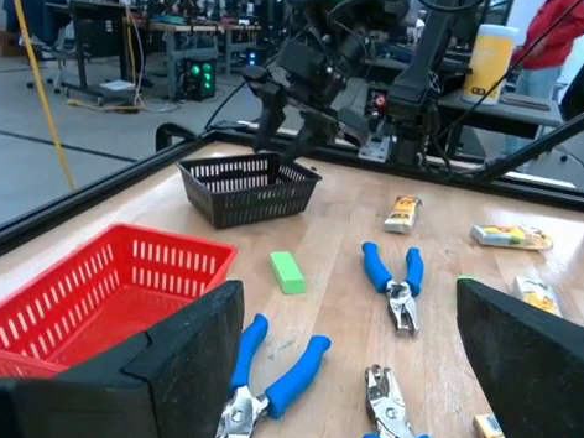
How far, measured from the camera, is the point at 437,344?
0.338 metres

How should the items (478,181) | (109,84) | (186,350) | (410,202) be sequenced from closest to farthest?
(186,350)
(410,202)
(478,181)
(109,84)

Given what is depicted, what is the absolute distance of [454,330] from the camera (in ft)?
1.164

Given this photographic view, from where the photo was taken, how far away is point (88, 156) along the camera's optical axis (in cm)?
299.5

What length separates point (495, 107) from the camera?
3.840 feet

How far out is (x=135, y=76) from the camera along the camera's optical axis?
4.484 metres

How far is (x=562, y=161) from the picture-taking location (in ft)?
11.020

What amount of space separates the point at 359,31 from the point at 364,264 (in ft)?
0.951

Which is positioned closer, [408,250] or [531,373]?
[531,373]

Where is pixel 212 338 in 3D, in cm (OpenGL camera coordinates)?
(-1.6, -2.5, -8.3)

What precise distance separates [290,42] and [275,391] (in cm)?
35.7

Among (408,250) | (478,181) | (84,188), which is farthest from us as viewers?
(478,181)

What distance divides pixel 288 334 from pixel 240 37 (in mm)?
5086

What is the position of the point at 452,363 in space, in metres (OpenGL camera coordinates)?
(0.132, -0.118, -0.321)

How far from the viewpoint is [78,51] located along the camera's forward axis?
3.900 meters

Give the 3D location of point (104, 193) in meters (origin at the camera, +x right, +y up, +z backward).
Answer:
(-0.237, 0.032, -0.517)

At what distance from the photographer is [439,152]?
2.341 ft

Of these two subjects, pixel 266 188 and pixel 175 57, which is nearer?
pixel 266 188

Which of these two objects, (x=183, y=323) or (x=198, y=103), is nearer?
(x=183, y=323)

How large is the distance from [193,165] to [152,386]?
19.03 inches

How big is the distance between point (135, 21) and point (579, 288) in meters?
4.408

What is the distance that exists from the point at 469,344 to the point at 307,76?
41.0 centimetres

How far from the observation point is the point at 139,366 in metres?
0.063
